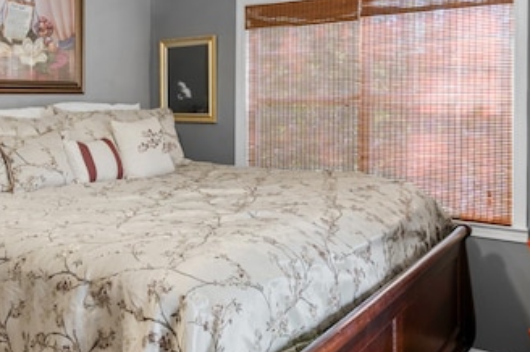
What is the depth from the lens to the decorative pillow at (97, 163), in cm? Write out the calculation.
Opposite edges: (68, 161), (121, 161)
True span across the view ~ 28.2 cm
Apparent span = 121 - 68 = 53 px
Focal length ~ 550 px
Depth = focal length * true span / apparent span = 550 * 28.2 / 53 = 292.6 cm
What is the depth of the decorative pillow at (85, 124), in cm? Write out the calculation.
Opposite edges: (60, 128), (110, 126)
True span across the view ~ 29.0 cm
Apparent span = sqrt((110 - 60)**2 + (128 - 126)**2) = 50 px
Depth = focal length * true span / apparent span = 550 * 29.0 / 50 = 319.0 cm
